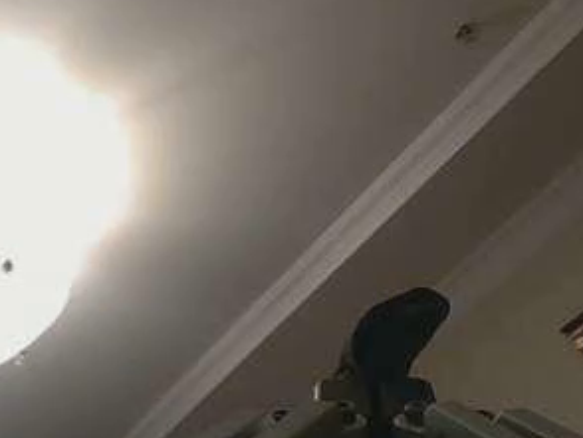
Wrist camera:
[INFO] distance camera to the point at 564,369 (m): 3.6
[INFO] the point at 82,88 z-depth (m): 2.2
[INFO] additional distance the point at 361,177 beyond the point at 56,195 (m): 0.7
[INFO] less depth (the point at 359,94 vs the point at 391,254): point at 359,94
